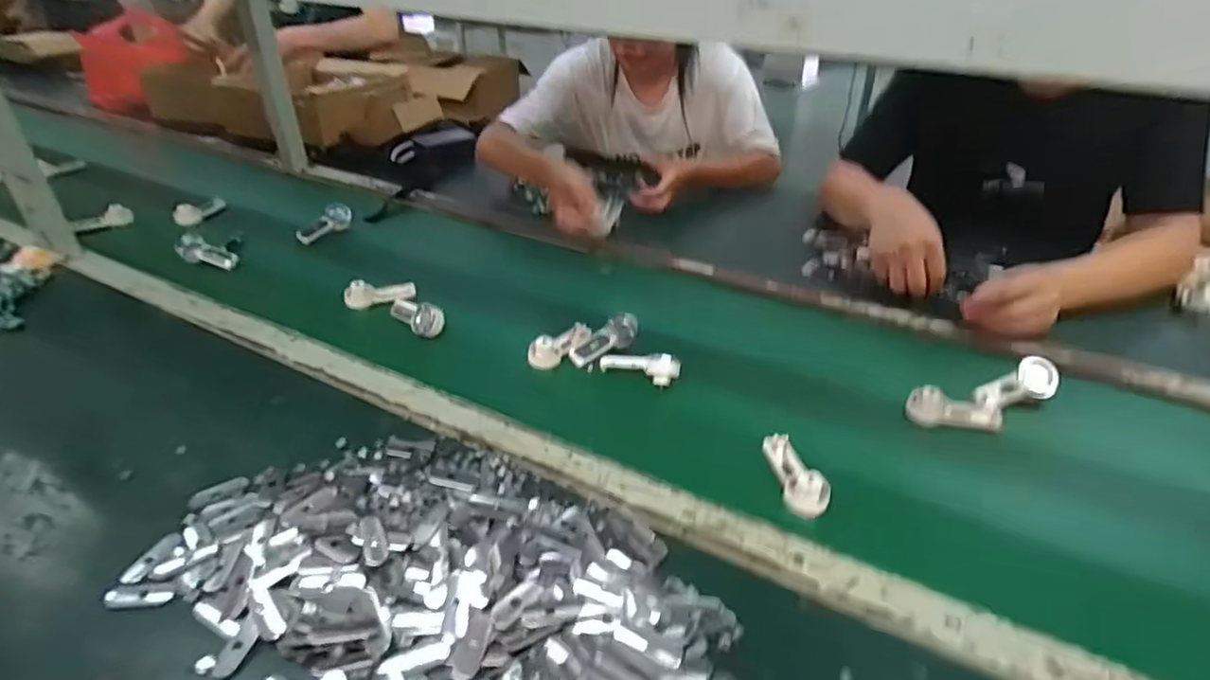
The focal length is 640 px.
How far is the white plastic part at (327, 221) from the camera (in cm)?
111.0
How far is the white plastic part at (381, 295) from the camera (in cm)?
91.7
